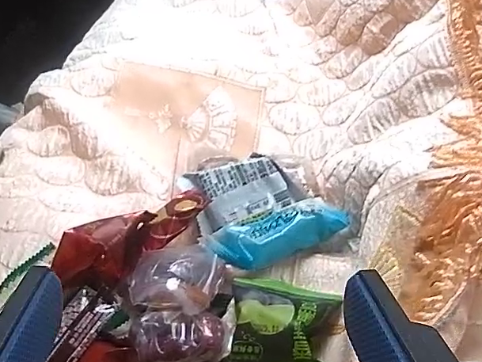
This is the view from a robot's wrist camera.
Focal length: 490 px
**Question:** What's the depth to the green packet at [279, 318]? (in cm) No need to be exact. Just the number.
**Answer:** 23

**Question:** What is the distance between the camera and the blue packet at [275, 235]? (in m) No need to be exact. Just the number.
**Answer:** 0.27

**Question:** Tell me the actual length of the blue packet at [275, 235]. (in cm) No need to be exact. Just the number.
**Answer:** 8

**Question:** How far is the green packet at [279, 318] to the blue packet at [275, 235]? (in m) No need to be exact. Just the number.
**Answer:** 0.05

